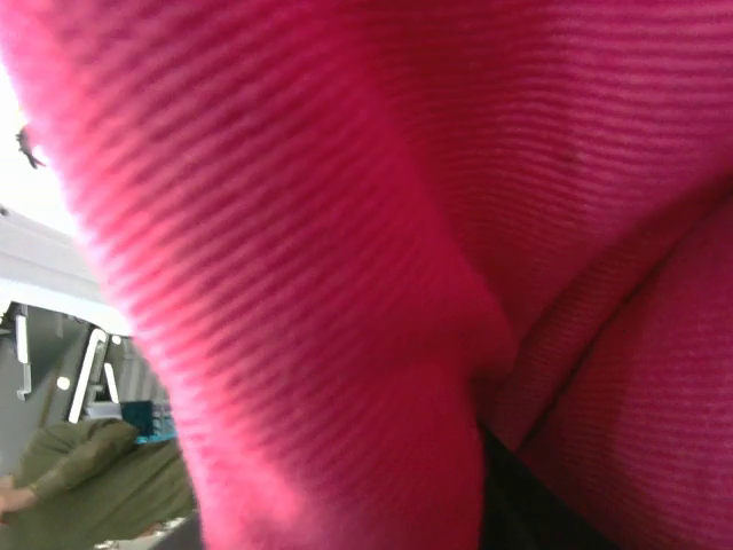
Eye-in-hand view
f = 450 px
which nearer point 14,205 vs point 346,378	Point 346,378
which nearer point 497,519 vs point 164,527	Point 497,519
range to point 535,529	5 centimeters
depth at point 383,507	6 centimeters
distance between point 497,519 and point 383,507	2 centimeters
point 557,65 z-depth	6 centimeters
